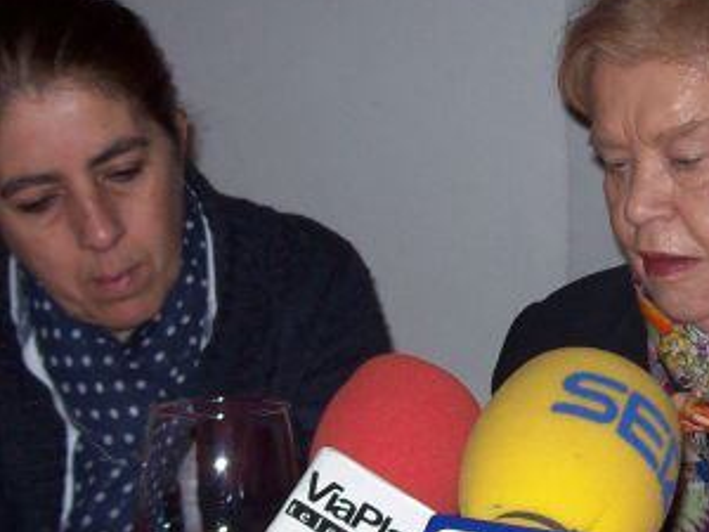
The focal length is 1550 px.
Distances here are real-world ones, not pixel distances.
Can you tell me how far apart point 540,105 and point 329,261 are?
1.61ft

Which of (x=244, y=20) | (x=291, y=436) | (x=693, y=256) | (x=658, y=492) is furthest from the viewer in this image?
(x=244, y=20)

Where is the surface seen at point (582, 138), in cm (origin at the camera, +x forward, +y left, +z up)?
(227, -33, 19)

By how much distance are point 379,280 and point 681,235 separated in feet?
2.83

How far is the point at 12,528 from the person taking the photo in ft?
5.54

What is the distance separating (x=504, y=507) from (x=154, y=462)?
33 centimetres

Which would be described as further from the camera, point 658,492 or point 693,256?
point 693,256

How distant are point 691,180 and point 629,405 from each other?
82cm

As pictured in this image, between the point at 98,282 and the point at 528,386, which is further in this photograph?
the point at 98,282

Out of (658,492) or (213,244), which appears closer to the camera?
(658,492)

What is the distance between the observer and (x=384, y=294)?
8.03 feet

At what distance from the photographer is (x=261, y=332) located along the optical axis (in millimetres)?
1876

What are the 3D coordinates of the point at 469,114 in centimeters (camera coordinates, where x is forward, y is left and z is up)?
(234, -17, 23)

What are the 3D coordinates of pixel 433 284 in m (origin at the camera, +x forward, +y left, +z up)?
(2.40, -0.12, -0.03)

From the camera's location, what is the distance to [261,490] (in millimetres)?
1022

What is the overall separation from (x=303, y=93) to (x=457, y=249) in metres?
0.37

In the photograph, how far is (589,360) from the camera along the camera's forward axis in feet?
2.91

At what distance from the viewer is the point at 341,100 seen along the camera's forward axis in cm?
248

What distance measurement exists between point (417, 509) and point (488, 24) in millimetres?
1545

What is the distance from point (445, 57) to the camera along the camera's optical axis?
236 cm

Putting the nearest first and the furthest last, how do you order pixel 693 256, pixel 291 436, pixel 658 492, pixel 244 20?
pixel 658 492, pixel 291 436, pixel 693 256, pixel 244 20

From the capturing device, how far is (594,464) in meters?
0.81

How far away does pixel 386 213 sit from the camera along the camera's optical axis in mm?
2445
